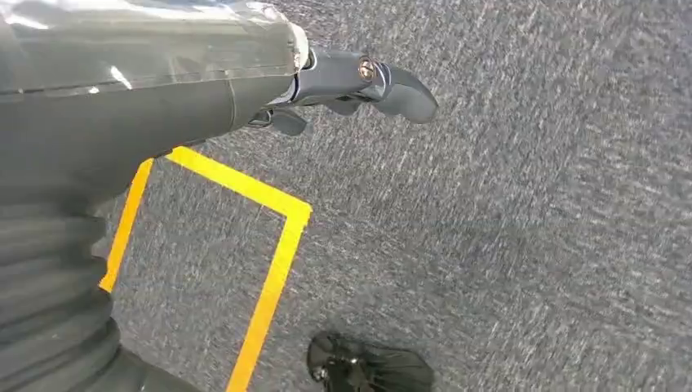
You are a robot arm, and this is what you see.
1. Estimate how far from the lens the grey carpet at (530, 205) is. No need to be exact.
0.25 metres
2. Tell me which of the spot at pixel (472, 176) and the spot at pixel (202, 178) is more distant from the lens.
the spot at pixel (202, 178)
3. Estimate the camera's range to the spot at pixel (613, 146). No need to be exact.
0.23 metres
4. Okay, the spot at pixel (469, 21) versus the spot at pixel (629, 172): which one's closer to the camera?
the spot at pixel (629, 172)
5. the depth at the spot at pixel (674, 67)? No need to be exact.
0.23 metres
